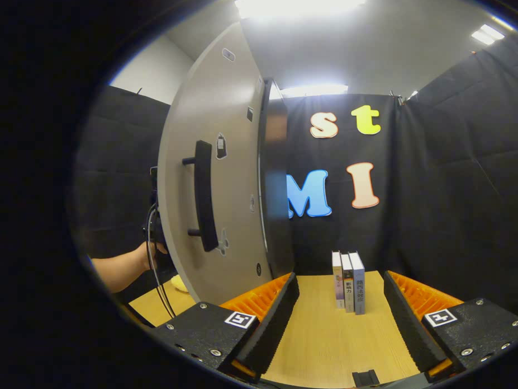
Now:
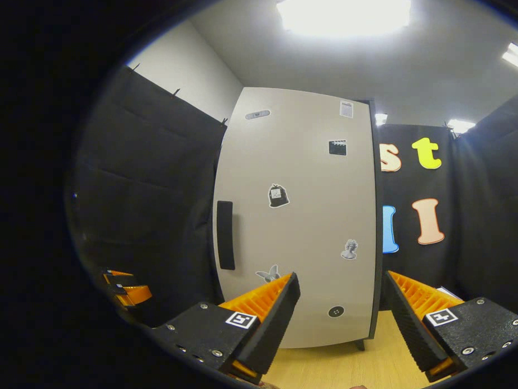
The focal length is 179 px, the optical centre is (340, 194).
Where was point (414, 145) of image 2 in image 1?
[353, 113]
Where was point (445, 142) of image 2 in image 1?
[388, 109]
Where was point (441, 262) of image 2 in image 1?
[377, 225]
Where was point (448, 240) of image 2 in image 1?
[384, 204]
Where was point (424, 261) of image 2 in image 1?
[359, 225]
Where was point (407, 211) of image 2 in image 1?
[341, 175]
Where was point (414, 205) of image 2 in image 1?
[348, 169]
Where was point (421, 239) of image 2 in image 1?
[355, 203]
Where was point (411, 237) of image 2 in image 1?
[345, 201]
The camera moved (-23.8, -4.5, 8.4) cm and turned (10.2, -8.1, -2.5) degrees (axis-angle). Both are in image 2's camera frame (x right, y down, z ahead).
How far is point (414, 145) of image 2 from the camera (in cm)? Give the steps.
Match in image 1: (353, 113)
Lens distortion: too large to triangulate
Depth by eye ≈ 117.4 cm
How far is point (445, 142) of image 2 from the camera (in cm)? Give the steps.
Match in image 1: (388, 109)
Lens distortion: too large to triangulate
Depth by eye ≈ 116.2 cm
